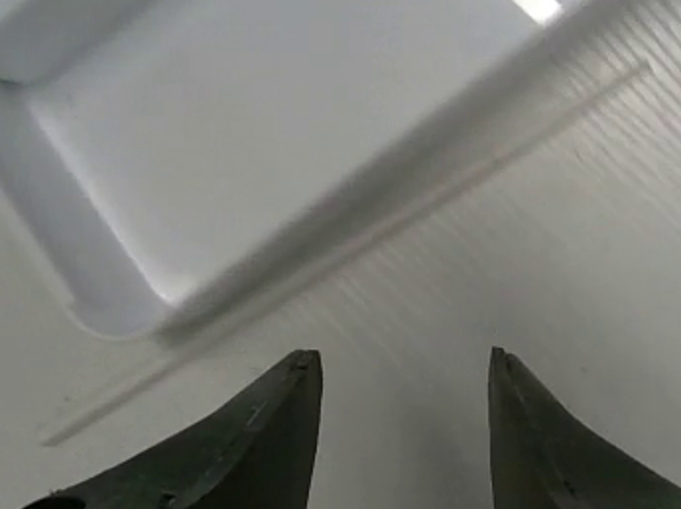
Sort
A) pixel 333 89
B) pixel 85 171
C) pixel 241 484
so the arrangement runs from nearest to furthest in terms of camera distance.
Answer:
pixel 241 484 < pixel 333 89 < pixel 85 171

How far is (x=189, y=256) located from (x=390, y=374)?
7.4 cm

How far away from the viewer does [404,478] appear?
0.241m

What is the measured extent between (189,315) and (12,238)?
71 mm

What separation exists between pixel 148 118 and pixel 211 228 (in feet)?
0.132

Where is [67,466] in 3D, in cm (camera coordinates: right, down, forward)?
(-9.4, 7.4, 27.8)

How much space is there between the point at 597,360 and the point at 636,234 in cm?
3.9

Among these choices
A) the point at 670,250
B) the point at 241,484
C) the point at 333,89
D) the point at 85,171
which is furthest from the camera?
the point at 85,171

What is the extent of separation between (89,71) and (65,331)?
0.087m

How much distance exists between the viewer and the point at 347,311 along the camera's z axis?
24.2cm

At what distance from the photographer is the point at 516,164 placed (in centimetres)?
22.3

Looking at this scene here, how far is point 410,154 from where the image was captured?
9.07 inches

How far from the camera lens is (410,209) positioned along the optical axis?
23.3cm

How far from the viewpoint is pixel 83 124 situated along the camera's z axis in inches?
10.28

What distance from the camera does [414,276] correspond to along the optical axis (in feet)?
0.771

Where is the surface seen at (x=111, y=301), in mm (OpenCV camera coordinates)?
(-68, 14, 239)

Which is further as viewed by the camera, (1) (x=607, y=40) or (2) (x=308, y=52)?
(2) (x=308, y=52)

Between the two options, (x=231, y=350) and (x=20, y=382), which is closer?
(x=231, y=350)

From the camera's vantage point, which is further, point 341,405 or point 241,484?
point 341,405

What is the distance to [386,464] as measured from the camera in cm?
24.3

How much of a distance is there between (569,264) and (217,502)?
162mm

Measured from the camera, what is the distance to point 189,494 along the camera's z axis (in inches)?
3.23

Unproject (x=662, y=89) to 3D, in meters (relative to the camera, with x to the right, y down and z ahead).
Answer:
(0.090, -0.047, 0.209)
